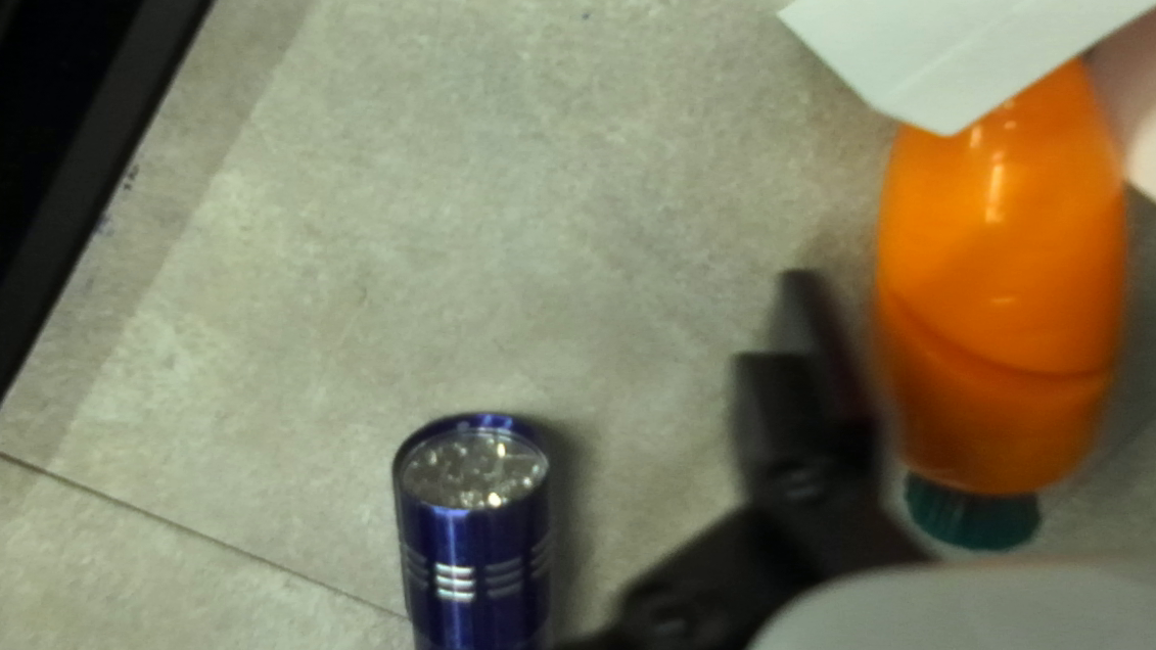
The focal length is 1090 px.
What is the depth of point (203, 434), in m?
0.177
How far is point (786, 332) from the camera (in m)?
0.145
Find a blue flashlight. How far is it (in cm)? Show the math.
Position in the image: (472, 538)
Edge pixels: (403, 574), (556, 559)
Size in the image = sqrt((556 - 403)^2 + (574 - 559)^2) = 154 px
Physical size: about 2.4 cm
Depth = focal length * physical size / size in the image = 1090 * 2.4 / 154 = 17.0 cm
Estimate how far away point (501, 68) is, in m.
0.153
